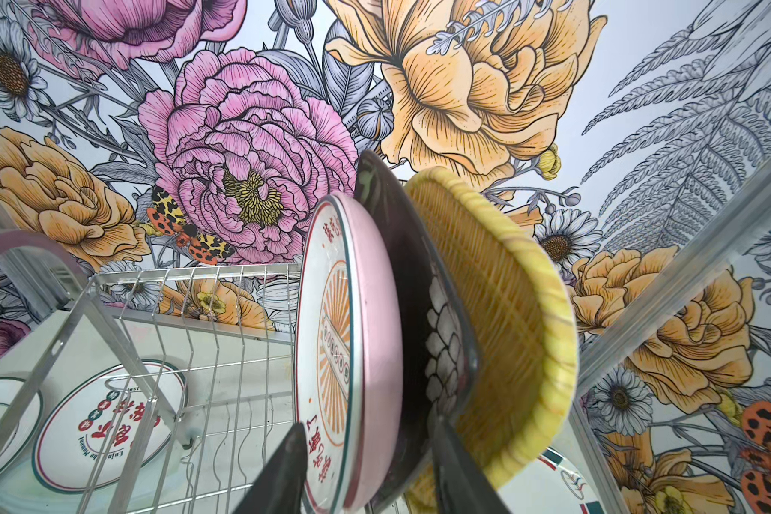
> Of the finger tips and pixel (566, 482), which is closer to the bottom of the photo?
pixel (566, 482)
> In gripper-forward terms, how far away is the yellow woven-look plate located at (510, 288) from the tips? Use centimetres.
5.2 centimetres
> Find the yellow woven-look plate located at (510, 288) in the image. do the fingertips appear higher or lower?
lower
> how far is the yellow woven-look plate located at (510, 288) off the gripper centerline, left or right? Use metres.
0.063 metres right
